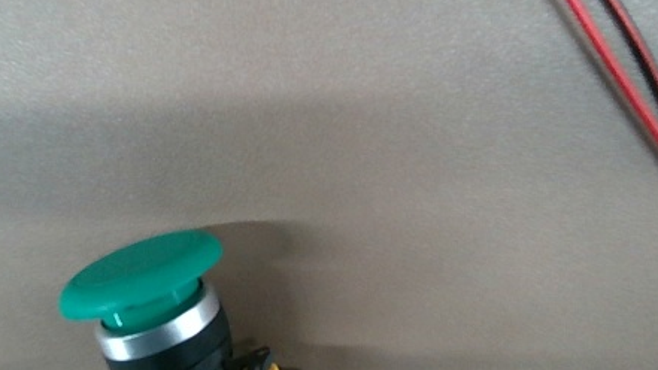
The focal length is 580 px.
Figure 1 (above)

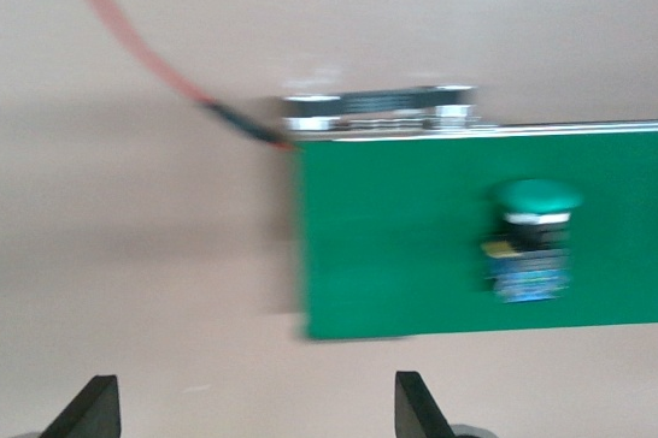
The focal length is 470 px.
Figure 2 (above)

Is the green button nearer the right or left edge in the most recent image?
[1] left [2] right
[2]
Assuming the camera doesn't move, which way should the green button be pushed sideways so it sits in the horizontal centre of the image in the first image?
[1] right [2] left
[1]
